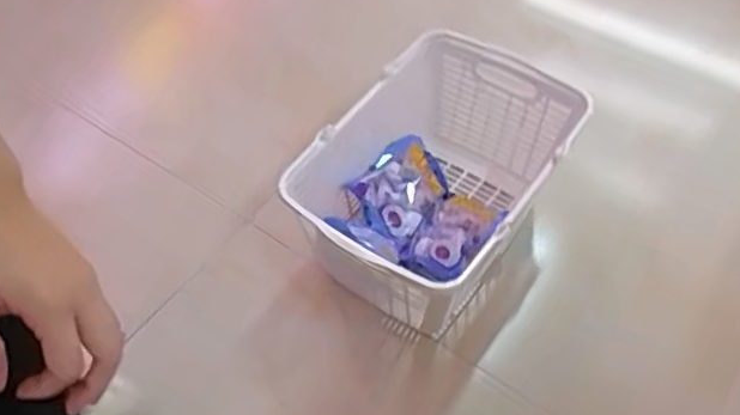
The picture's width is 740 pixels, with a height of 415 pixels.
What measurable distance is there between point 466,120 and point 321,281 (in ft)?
1.242

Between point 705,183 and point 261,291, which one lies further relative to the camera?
point 705,183

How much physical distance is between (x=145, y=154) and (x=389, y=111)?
472mm

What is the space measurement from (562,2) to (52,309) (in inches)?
75.54

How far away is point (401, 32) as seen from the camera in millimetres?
1518

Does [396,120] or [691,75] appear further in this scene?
[691,75]

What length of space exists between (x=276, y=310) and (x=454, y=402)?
0.311 m

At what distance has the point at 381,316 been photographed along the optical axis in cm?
109.0

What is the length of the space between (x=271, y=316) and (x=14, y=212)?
0.736 metres

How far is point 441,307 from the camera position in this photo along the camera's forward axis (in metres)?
1.052

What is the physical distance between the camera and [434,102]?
49.26 inches

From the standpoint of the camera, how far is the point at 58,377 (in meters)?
0.377

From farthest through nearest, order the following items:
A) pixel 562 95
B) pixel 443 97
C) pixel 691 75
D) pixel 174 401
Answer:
pixel 691 75 → pixel 443 97 → pixel 562 95 → pixel 174 401

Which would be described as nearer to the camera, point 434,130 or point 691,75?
point 434,130

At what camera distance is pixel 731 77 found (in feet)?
5.957

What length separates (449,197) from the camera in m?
1.168

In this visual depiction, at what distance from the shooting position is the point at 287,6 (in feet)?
5.542

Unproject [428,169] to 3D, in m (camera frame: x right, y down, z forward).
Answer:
(0.096, -0.064, 1.176)

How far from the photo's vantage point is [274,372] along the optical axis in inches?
41.21

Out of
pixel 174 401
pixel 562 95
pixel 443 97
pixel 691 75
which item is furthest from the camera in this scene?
pixel 691 75

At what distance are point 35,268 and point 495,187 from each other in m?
0.943

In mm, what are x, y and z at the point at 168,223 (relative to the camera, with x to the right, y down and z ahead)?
(-357, 27, 1219)

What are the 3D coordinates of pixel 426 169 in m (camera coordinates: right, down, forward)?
(0.094, -0.064, 1.176)
